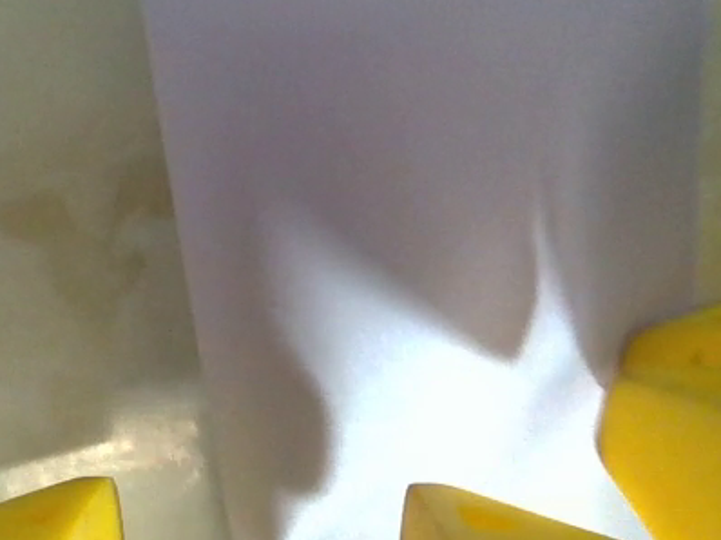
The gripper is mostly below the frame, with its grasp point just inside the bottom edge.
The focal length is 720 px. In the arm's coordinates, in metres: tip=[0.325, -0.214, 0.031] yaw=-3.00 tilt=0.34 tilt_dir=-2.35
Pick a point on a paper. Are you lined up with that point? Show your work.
Paper: pixel (426, 28)
Spot straight below the gripper: (228, 446)
Gap right in the image: about 0.028 m
Gap up in the image: about 0.063 m
Image right, in the arm's axes = (cos(yaw), sin(yaw)) = (cos(-3.00), sin(-3.00)) = (-0.990, -0.141)
Image up, in the arm's axes = (-sin(yaw), cos(yaw)) = (0.141, -0.990)
Move = gap right * image right + gap up * image up = 0.028 * (-0.990, -0.141) + 0.063 * (0.141, -0.990) = (-0.019, -0.066) m
New position = tip + move = (0.325, -0.214) + (-0.019, -0.066) = (0.306, -0.280) m
Length of the move = sqrt((-0.019)^2 + (-0.066)^2) = 0.069 m
Lined up (within 0.02 m)? 0.069 >= 0.02, so no
